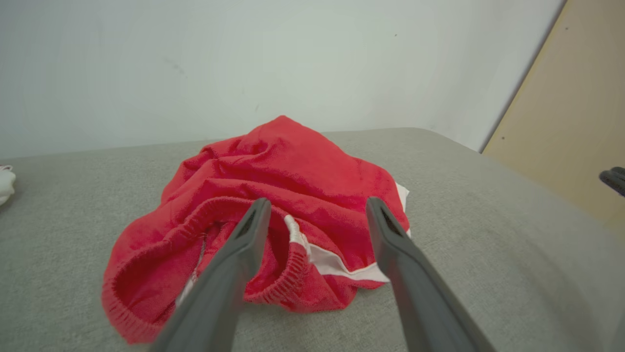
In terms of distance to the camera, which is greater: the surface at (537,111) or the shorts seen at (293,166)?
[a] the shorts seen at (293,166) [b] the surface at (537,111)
b
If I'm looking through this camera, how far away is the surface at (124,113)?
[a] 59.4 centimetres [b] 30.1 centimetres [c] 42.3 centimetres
c
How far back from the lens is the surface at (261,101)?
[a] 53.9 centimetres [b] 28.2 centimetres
a
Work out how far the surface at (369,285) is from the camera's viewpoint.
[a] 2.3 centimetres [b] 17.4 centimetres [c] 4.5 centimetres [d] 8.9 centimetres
b
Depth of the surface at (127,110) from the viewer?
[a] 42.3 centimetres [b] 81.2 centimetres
a
